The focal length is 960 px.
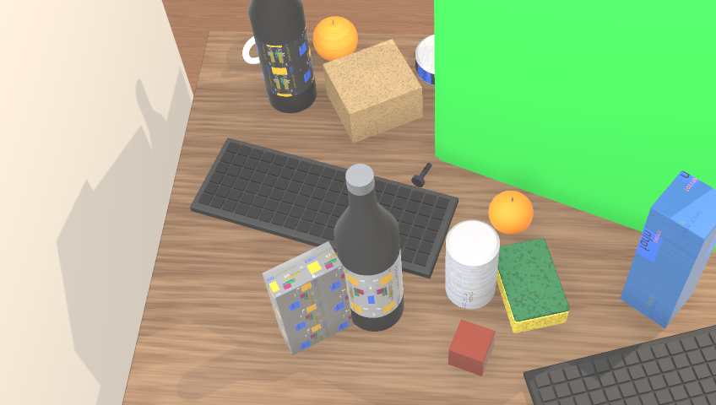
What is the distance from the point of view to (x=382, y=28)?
274.9 cm

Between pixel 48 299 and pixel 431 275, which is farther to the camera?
pixel 431 275

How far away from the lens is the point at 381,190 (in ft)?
4.419

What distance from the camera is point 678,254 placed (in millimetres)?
1088

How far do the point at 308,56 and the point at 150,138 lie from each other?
299 mm

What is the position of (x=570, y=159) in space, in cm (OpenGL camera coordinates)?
(27.7, 5.6, -124.8)

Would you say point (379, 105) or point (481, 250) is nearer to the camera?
point (481, 250)

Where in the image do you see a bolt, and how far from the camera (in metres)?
(419, 178), 1.351 metres

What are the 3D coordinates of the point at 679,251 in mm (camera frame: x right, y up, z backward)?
(364, -56, -1084)

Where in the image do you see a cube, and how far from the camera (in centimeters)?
[471, 348], 117.4 centimeters

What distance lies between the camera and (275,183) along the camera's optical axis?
137.0cm

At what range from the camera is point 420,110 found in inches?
55.92

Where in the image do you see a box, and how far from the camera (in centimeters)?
[373, 90], 137.9 centimeters

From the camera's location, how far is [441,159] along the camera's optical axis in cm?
138.6

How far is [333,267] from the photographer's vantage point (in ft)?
3.669

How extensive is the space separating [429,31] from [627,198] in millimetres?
1557

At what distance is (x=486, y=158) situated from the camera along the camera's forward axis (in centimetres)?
133.2

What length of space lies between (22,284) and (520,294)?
1.973 feet

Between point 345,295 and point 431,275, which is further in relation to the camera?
point 431,275

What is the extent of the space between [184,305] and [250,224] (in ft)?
0.475
